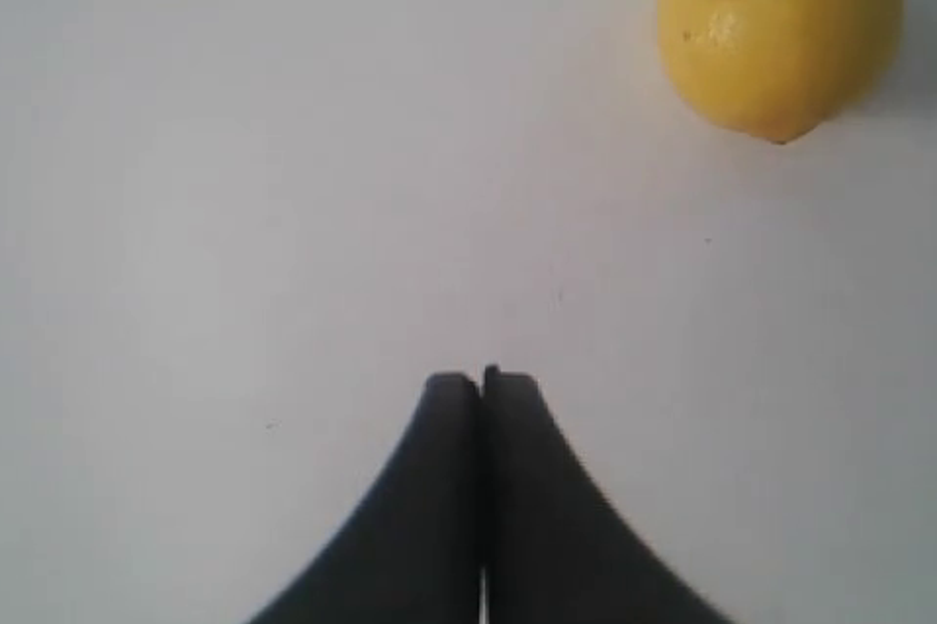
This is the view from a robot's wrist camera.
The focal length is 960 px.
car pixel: Not found.
lemon pixel: 779,0
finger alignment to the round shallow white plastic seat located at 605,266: Not visible.
